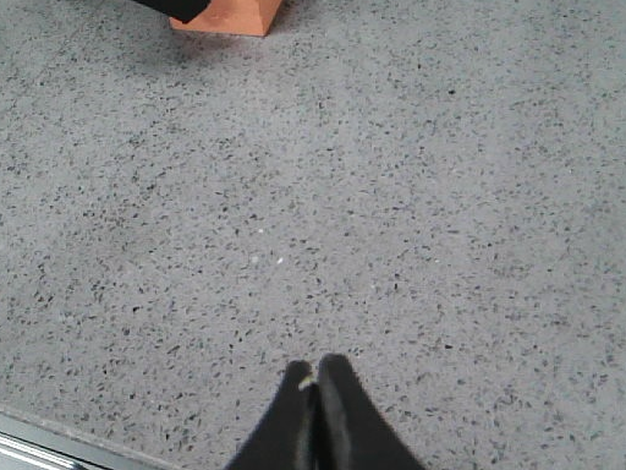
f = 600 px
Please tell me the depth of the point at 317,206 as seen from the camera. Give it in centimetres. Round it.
roughly 28 centimeters
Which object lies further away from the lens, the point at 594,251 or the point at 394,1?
the point at 394,1
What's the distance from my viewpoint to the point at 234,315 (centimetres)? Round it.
roughly 25 centimeters
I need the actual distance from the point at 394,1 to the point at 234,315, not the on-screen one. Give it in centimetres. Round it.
roughly 23 centimeters
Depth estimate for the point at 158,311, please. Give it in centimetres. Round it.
roughly 26 centimeters
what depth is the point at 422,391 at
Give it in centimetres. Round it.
roughly 22 centimeters
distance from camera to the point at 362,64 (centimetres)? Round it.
roughly 34 centimeters
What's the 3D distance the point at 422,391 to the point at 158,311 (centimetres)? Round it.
roughly 11 centimeters
